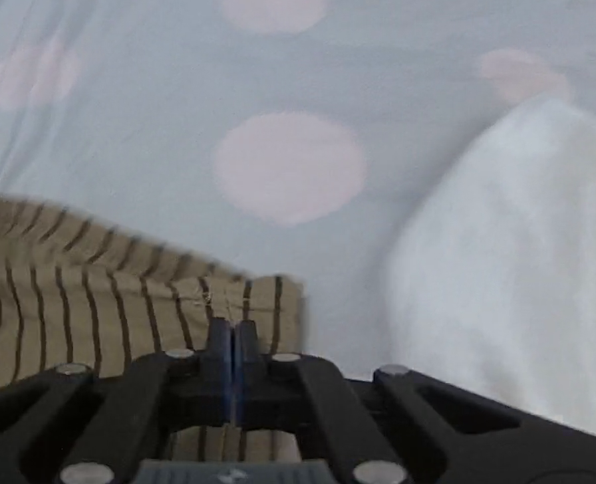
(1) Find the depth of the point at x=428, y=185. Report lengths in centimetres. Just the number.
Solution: 24.1
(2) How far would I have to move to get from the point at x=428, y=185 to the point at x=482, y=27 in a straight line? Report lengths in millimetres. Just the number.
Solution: 169
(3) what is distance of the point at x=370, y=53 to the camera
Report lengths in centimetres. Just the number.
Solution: 29.7
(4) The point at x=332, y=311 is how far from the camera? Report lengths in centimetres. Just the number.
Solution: 20.4
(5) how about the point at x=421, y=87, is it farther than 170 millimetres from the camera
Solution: Yes.
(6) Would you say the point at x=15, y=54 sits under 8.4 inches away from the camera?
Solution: No.
